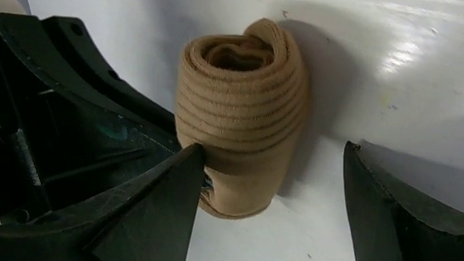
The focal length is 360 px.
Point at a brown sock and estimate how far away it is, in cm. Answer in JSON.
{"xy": [243, 94], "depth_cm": 13.4}
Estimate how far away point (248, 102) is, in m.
0.135
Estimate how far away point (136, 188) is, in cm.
9.6
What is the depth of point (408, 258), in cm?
6.7
